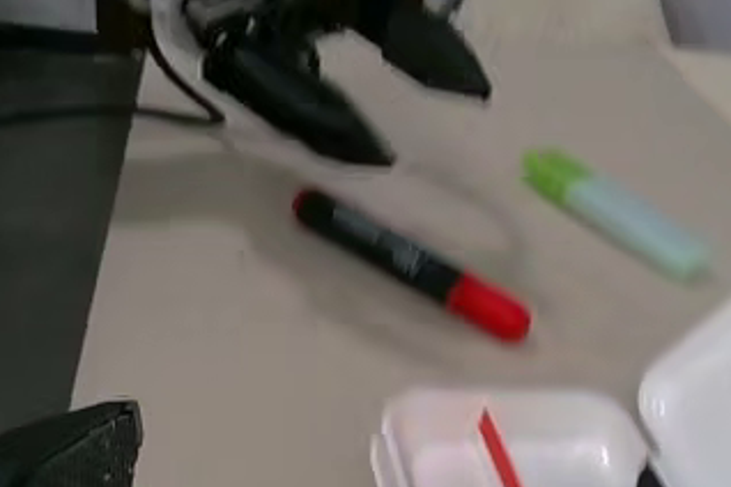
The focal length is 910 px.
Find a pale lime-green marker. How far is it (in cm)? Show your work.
Position in the image: (591, 198)
Endpoints: (525, 154), (703, 268)
Apparent size = √((703 − 525)² + (268 − 154)²) = 211 px
Physical size ≈ 12.3 cm
Depth = focal length × physical size / apparent size = 910 × 12.3 / 211 = 53.0 cm
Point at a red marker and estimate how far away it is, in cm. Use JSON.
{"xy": [454, 290], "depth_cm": 40.2}
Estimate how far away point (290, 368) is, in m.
0.363
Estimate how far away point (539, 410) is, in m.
0.347
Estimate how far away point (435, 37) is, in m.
0.366
